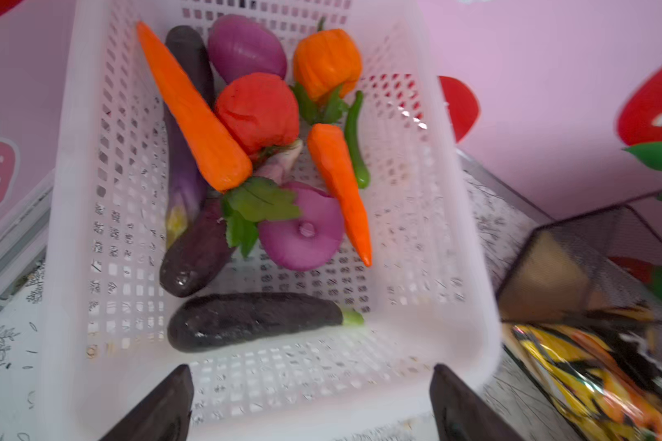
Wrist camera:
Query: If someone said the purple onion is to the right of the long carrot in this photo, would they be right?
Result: yes
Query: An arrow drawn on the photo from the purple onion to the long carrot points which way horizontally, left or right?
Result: left
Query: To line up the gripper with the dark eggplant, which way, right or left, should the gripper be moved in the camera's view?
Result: left
